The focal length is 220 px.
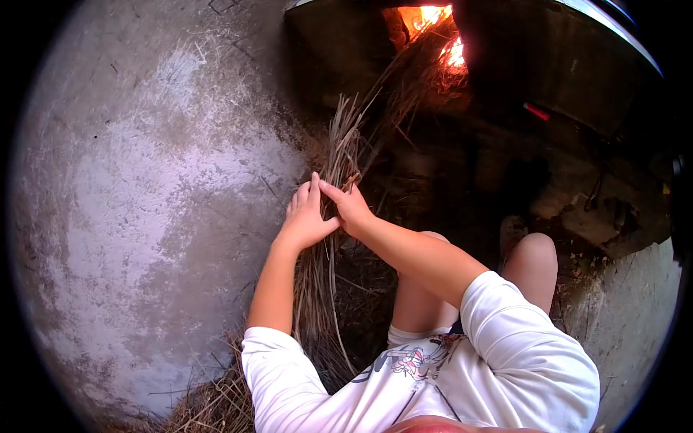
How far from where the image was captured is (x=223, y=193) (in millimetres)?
604

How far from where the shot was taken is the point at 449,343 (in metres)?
0.298

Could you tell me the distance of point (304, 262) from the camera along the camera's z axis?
0.437 m

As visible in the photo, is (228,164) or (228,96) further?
(228,164)

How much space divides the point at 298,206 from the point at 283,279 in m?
0.132

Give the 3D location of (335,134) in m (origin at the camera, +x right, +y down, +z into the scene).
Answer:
(-0.030, -0.148, 0.407)

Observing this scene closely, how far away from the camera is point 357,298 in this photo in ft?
2.748

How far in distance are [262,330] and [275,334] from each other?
0.022 meters

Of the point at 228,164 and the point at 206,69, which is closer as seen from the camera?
the point at 206,69

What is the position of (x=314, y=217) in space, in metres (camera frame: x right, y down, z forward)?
(-0.062, 0.010, 0.376)

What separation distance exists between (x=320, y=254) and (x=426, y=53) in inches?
24.49

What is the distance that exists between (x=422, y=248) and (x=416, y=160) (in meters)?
0.628

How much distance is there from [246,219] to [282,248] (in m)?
0.457

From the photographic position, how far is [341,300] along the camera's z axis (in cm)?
88.3

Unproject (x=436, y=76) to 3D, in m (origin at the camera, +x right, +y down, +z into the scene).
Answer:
(0.254, -0.403, 0.534)

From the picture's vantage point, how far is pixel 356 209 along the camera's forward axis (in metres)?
0.379

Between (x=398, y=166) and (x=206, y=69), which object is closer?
(x=206, y=69)

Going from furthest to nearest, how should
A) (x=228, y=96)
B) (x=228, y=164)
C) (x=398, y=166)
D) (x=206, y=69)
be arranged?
(x=398, y=166) > (x=228, y=164) > (x=228, y=96) > (x=206, y=69)

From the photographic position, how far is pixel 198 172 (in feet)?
1.683

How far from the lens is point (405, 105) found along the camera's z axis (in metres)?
0.534

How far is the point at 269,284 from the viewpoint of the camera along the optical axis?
0.328m

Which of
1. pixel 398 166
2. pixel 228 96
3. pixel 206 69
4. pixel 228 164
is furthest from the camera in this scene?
pixel 398 166

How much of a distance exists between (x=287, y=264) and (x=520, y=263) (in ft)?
1.314
